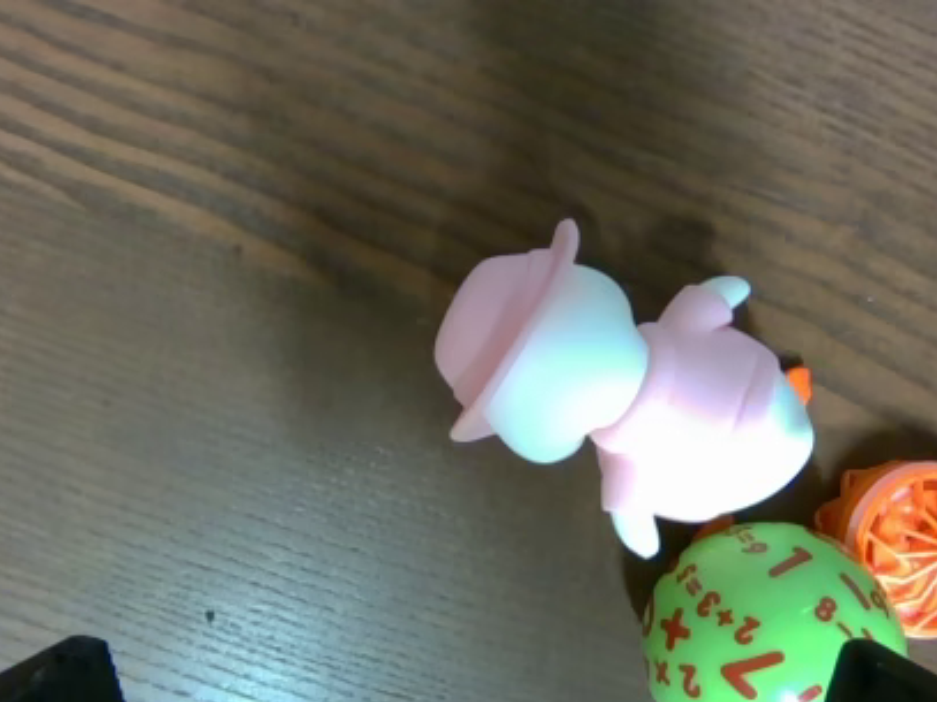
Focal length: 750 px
Prompt: For someone facing the camera, would it be right to tell them the pink toy at column 562, row 376 is on their left compared to the small orange toy at column 917, row 516?
Response: No

Prompt: Which side of the small orange toy at column 917, row 516 would I tap, left or right as seen in the image, to move it closer to the pink toy at column 562, row 376?
Response: Right

